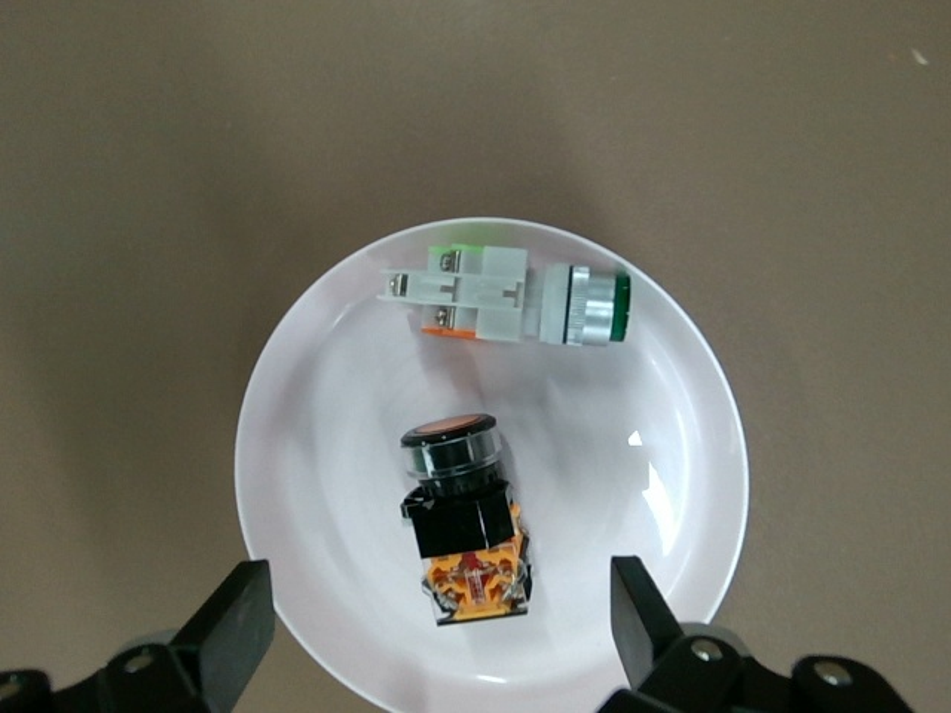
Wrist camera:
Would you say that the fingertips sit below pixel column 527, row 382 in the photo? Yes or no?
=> Yes
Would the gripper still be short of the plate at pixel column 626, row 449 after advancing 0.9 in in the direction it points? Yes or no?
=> Yes
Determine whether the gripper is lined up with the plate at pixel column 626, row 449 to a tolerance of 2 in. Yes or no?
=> No
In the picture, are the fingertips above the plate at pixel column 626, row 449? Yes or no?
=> No
